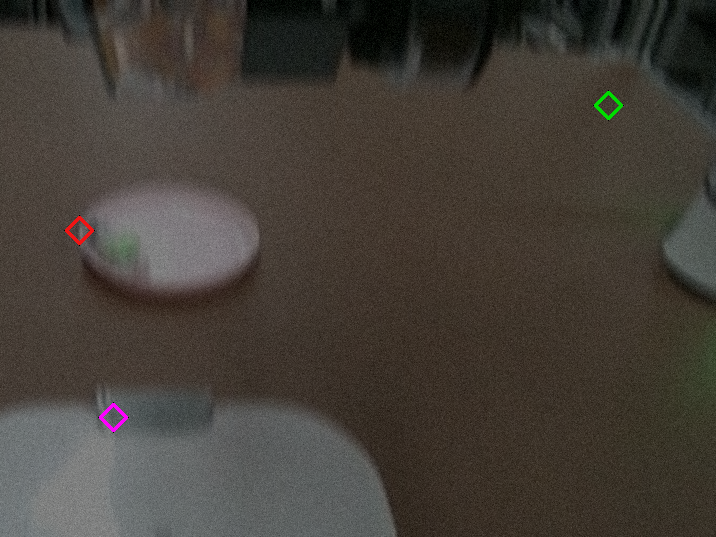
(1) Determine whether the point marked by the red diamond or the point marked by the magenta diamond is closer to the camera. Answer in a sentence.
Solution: For the point marked by the red diamond versus the point marked by the magenta diamond, closer to the camera is the point marked by the magenta diamond.
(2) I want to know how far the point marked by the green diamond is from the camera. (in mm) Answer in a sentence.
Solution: The z-distance from the camera to the point marked by the green diamond is 1295 millimetres.
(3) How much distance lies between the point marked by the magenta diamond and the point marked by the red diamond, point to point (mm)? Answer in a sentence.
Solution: The distance from the point marked by the magenta diamond to the point marked by the red diamond is 426 millimetres.
